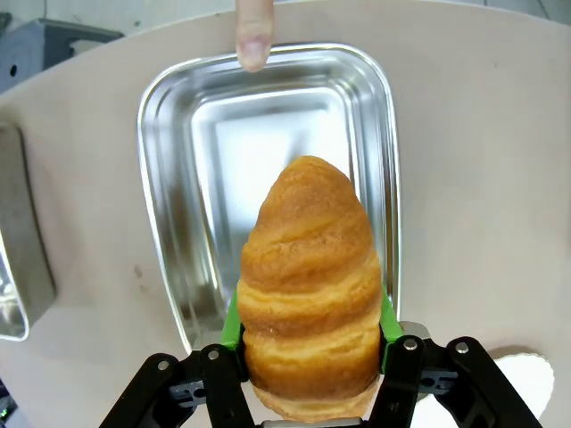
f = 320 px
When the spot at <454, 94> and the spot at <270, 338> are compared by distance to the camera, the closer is the spot at <270, 338>.
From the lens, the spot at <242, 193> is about 8.2 inches away.
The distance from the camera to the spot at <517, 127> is 7.6 inches.
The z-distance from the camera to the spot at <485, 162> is 7.9 inches.
